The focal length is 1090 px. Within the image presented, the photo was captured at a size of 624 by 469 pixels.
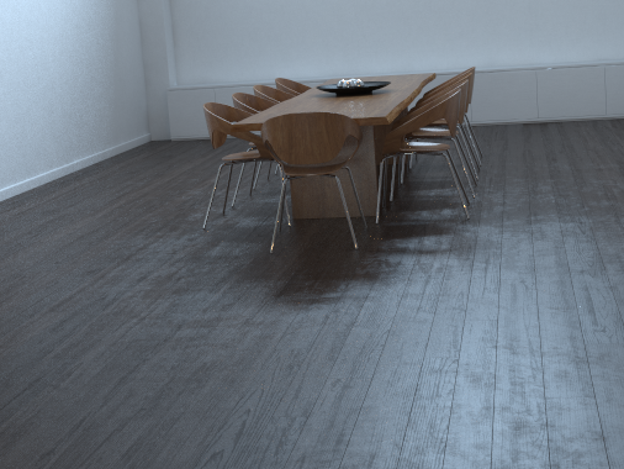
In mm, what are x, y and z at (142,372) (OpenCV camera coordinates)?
(-696, 563, 4561)

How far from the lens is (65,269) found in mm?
6548

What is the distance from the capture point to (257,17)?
12856mm

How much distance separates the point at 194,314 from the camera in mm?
5370

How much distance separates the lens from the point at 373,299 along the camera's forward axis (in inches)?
212

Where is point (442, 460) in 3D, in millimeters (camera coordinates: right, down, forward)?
(409, 708, 3467)

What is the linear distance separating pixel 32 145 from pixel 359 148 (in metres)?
3.85

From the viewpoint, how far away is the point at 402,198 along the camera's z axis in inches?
318

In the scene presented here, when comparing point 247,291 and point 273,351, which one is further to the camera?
point 247,291

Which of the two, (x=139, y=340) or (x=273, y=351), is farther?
(x=139, y=340)

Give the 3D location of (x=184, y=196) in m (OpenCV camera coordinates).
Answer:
(-1.03, -0.31, 8.85)

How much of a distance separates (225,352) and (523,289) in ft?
5.11

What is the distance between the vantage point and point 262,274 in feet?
19.9

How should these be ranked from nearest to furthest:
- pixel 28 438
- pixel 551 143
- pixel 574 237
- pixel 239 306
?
pixel 28 438 → pixel 239 306 → pixel 574 237 → pixel 551 143

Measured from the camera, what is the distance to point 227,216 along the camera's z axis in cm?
785

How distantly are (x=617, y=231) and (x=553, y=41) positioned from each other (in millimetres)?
6301

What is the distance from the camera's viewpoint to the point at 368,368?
4.38 m

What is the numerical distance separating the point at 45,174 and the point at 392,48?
4508 millimetres

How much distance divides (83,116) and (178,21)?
8.05ft

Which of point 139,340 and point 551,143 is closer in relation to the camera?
point 139,340

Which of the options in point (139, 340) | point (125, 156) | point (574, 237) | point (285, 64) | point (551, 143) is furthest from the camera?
point (285, 64)

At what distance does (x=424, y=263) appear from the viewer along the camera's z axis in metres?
6.03

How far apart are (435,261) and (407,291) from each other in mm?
644
